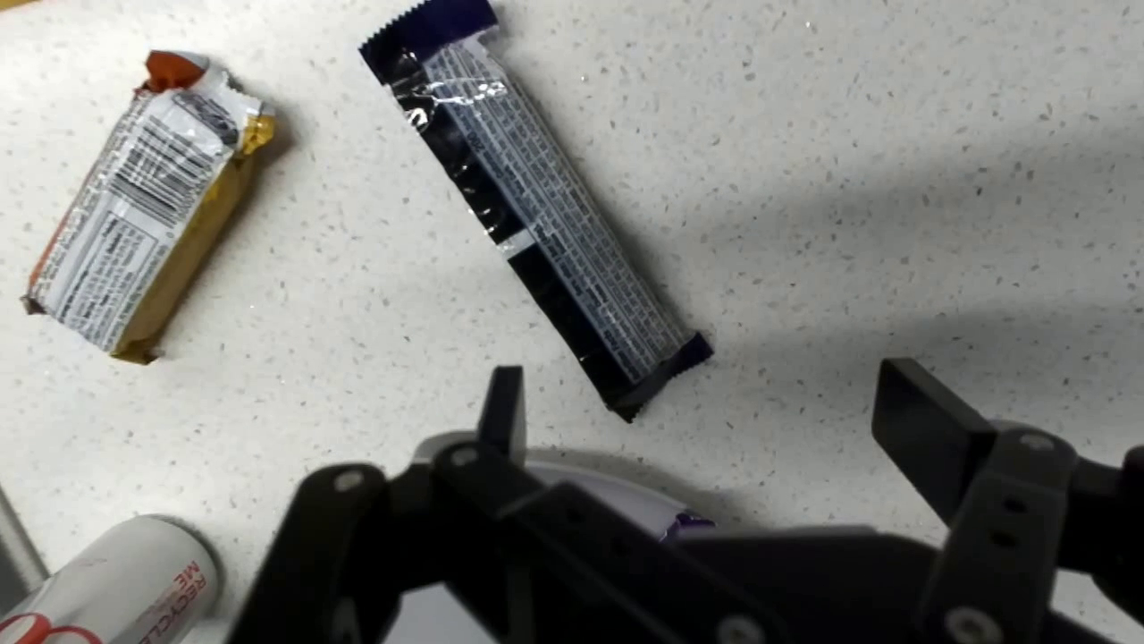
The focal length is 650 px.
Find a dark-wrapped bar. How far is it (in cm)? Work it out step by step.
Position in the image: (536, 216)
Opposite edges: (489, 236), (578, 173)
Size in the image = √((578 − 489)² + (236 − 173)²) = 109 px
Real size ≈ 3.8 cm
Depth = focal length × real size / size in the image = 650 × 3.8 / 109 = 22.7 cm
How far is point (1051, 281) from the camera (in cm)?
23.7
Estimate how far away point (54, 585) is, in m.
0.252
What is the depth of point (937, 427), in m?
0.131
